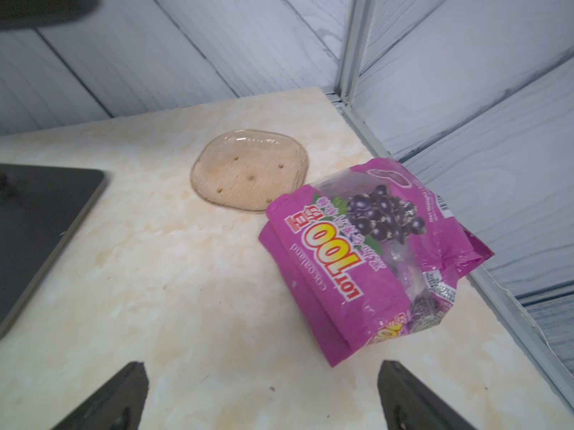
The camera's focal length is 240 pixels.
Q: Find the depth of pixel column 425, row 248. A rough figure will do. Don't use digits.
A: nineteen centimetres
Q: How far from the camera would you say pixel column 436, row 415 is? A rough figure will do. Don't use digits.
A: seven centimetres
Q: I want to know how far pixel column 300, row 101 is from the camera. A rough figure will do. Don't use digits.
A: forty-two centimetres
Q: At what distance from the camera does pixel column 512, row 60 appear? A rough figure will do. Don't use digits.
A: twenty-seven centimetres
